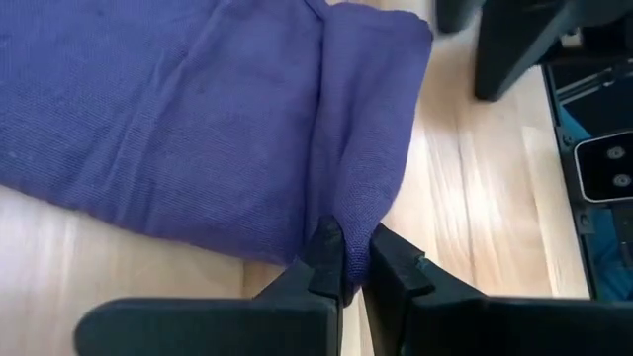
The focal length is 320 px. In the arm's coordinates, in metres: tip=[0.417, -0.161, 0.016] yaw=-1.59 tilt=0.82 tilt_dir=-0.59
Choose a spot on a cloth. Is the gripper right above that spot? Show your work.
Cloth: at (199, 109)
Where the gripper would land: (318, 243)
Error right in the image ≈ -0.050 m
Error up in the image ≈ 0.045 m
Image right, in the arm's axes = (cos(yaw), sin(yaw)) = (cos(-1.59), sin(-1.59)) = (-0.019, -1.000)
Image up, in the arm's axes = (-sin(yaw), cos(yaw)) = (1.000, -0.019)
Move = error right · image right + error up · image up = -0.050 · (-0.019, -1.000) + 0.045 · (1.000, -0.019) = (0.046, 0.049) m
New position = tip + move = (0.417, -0.161) + (0.046, 0.049) = (0.463, -0.112) m
Length of the move = √(0.046² + 0.049²) = 0.067 m
Lined up (within 0.02 m)? 0.067 ≥ 0.02, so no
